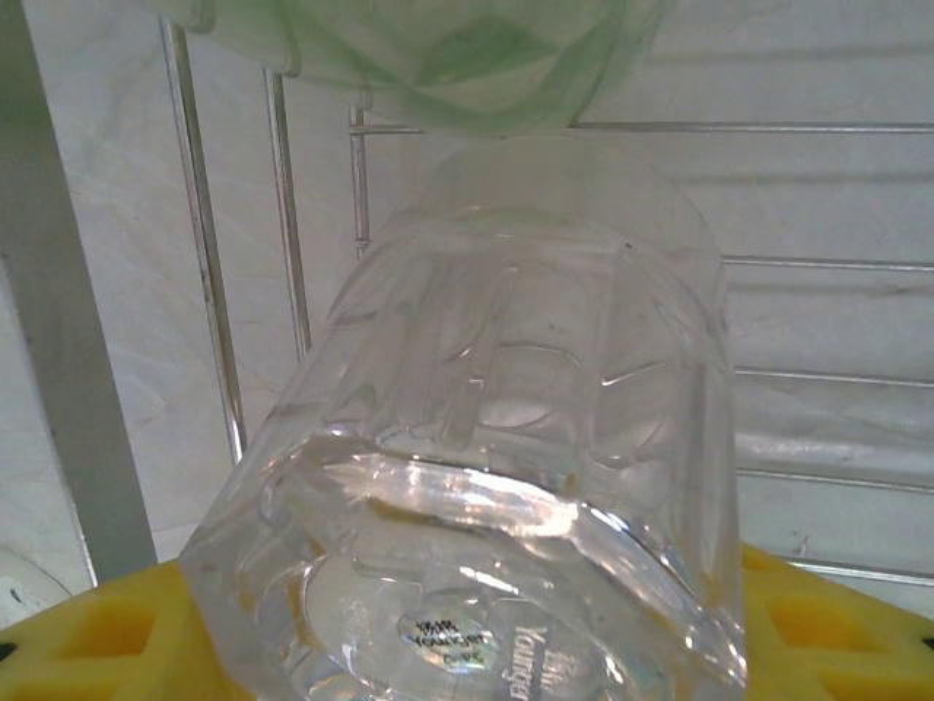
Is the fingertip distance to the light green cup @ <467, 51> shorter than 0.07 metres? No
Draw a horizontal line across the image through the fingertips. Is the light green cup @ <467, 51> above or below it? Above
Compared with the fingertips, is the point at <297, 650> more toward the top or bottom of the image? Bottom
